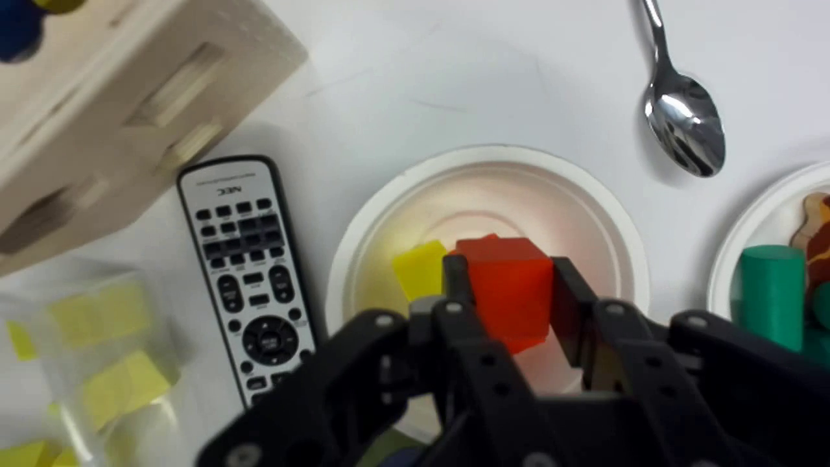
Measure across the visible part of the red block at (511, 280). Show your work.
Actual size ≈ 4.1 cm
Edges: (498, 238), (533, 344)
Size in the image = sqrt((533 - 498)^2 + (344 - 238)^2) = 112 px
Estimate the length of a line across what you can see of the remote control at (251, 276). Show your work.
Actual size ≈ 4.9 cm
Edges: (208, 290), (297, 263)
Size in the image = sqrt((297 - 208)^2 + (290 - 263)^2) = 93 px
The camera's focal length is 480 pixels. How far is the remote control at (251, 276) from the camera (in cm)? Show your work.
Depth = focal length * actual size / size in the image = 480 * 4.9 / 93 = 25.3 cm
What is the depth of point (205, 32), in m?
0.134
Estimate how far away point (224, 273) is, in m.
0.252
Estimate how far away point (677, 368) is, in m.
0.095
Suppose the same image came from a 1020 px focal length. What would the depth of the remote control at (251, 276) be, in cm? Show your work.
Depth = focal length * actual size / size in the image = 1020 * 4.9 / 93 = 53.7 cm
